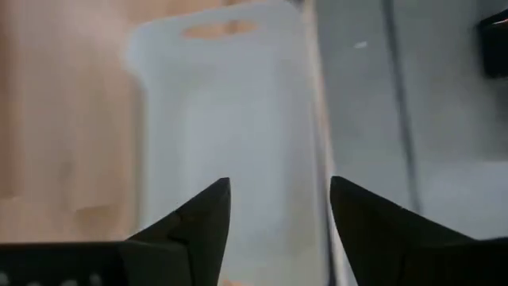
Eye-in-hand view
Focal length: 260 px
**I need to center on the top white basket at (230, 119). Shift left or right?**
left

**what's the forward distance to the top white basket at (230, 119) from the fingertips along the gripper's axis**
0.213 metres

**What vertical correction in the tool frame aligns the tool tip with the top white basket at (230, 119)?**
down by 0.030 metres

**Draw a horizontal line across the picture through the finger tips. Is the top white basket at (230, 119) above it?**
yes

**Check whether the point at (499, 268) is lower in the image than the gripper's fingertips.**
yes

